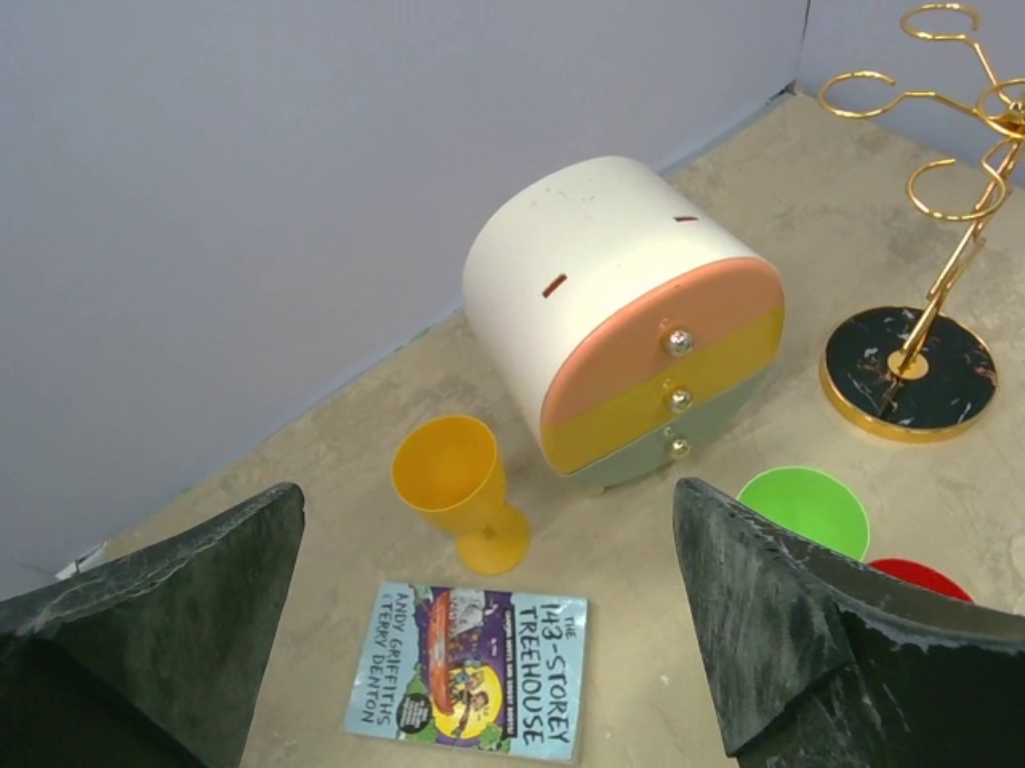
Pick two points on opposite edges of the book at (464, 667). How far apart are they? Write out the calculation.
Real size ≈ 19.9 cm
Edges: (360, 655), (581, 681)
Size in the image = √((581 − 360)² + (681 − 655)²) = 223 px
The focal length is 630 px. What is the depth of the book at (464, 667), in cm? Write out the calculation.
Depth = focal length × real size / size in the image = 630 × 19.9 / 223 = 56.2 cm
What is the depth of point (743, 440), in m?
0.623
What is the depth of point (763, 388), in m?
0.652
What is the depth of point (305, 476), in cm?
70.3
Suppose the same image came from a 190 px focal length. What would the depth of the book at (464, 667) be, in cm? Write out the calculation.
Depth = focal length × real size / size in the image = 190 × 19.9 / 223 = 17.0 cm
